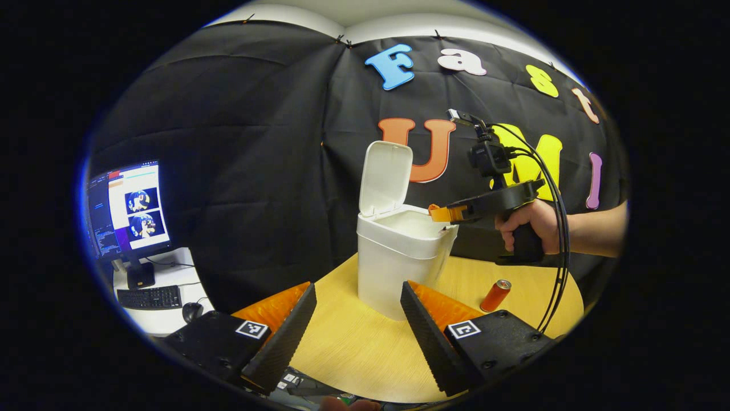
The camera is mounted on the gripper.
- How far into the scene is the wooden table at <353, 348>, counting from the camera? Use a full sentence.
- The wooden table at <353, 348> sits 295 millimetres from the camera.
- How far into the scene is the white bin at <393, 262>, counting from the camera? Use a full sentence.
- The white bin at <393, 262> sits 343 millimetres from the camera.
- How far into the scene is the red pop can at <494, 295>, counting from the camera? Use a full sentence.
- The red pop can at <494, 295> sits 367 millimetres from the camera.
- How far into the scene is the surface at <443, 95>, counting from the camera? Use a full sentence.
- The surface at <443, 95> sits 552 millimetres from the camera.
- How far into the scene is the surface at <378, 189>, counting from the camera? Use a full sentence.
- The surface at <378, 189> sits 413 millimetres from the camera.
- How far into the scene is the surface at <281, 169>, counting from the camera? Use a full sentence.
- The surface at <281, 169> sits 663 millimetres from the camera.
